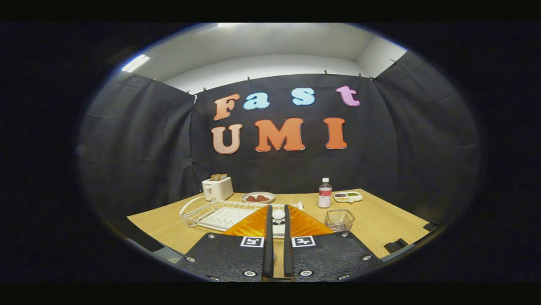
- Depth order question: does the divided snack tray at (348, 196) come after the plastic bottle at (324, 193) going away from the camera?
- Yep
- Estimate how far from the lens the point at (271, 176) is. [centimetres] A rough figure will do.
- 94 cm.
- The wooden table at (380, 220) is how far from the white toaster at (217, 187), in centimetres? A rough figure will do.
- I get 81 cm.
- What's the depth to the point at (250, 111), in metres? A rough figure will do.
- I'd say 0.99 m.
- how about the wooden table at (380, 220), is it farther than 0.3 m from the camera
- Yep
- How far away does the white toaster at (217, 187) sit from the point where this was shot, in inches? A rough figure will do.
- That's 28 in.
